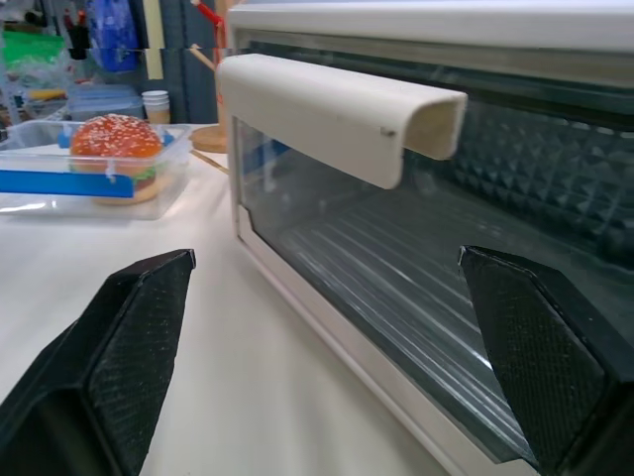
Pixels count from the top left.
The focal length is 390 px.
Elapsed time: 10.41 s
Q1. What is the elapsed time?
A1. The elapsed time is 10.41 s.

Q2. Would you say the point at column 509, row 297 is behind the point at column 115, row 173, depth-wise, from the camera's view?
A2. No

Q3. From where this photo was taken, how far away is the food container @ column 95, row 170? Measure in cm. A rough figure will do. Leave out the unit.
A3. 38

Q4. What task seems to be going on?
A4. The gripper seems to be approaching the oven door's handle, perhaps to open it, but a still photo can't confirm that.

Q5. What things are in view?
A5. Toaster oven, burger, clear plastic container, cups, table, gripper fingers.

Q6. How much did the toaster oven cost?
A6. Can't tell from the photo.

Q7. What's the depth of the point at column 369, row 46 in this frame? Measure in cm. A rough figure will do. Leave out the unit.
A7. 15

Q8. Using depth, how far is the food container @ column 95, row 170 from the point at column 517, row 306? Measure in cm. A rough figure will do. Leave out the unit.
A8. 40

